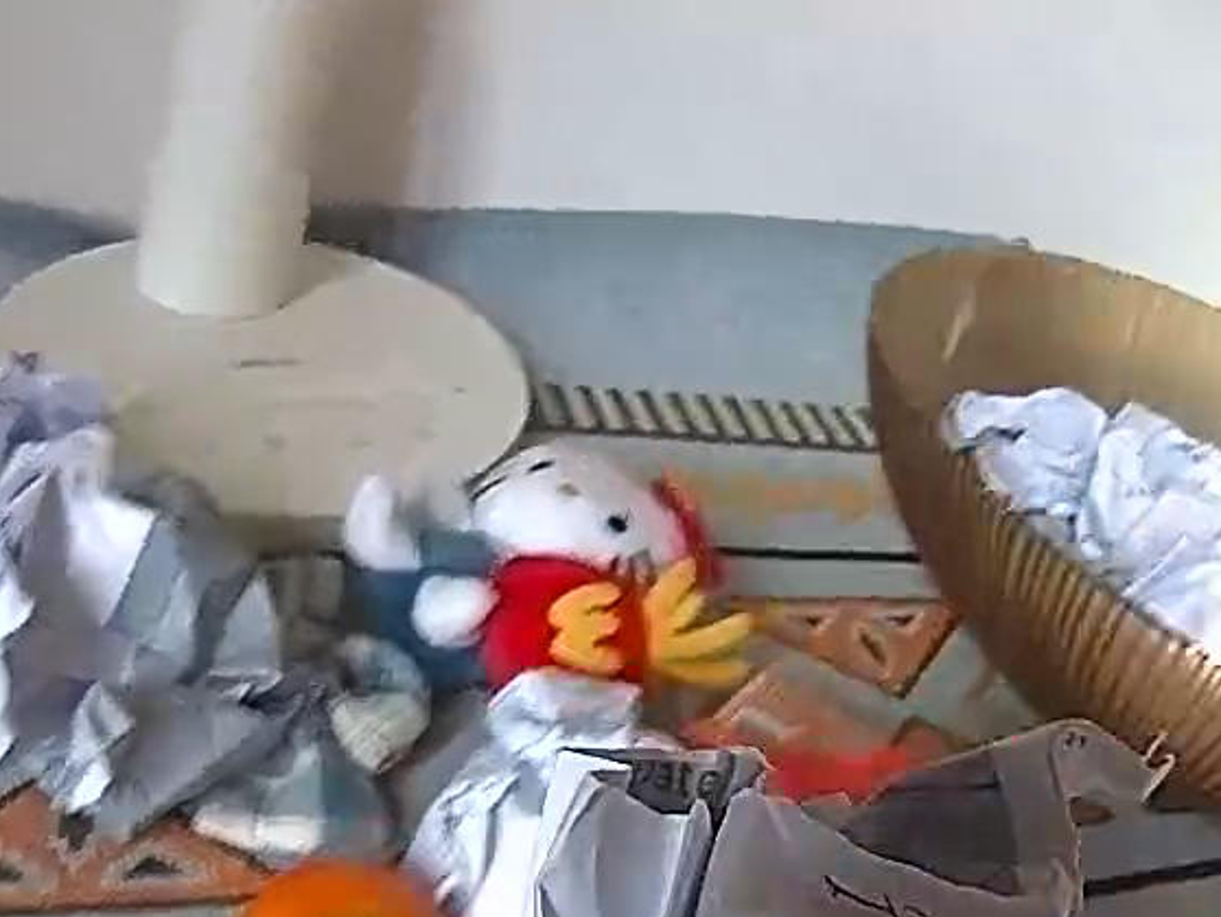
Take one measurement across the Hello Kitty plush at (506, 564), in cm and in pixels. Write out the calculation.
Actual size ≈ 8.1 cm
Endpoints: (351, 564), (714, 564)
Size in pixels = 714 − 351 = 363 px
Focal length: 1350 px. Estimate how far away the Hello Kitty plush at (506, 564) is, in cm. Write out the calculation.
Distance = focal length × actual size ÷ size in pixels = 1350 × 8.1 ÷ 363 = 30.1 cm
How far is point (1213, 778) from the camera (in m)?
0.296
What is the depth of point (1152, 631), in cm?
27.2
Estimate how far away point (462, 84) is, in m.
0.425
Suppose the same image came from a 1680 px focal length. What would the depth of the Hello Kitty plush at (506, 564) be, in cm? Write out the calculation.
Distance = focal length × actual size ÷ size in pixels = 1680 × 8.1 ÷ 363 = 37.5 cm
